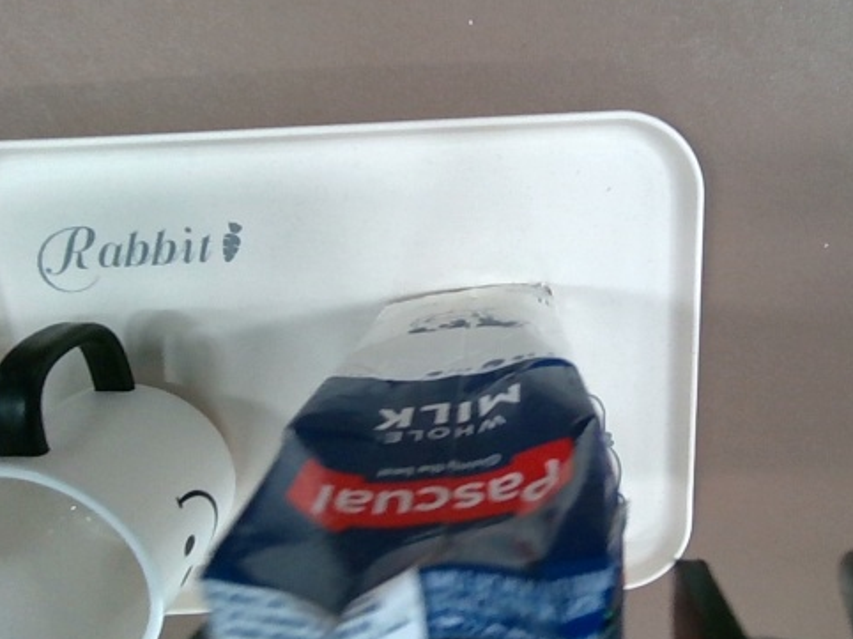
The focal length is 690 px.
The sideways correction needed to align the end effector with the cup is 174 mm left.
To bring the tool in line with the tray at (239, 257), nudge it left.
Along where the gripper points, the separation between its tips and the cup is 119 mm.
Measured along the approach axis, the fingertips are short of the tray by 127 mm.
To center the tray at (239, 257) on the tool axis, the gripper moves 105 mm left and 74 mm up.
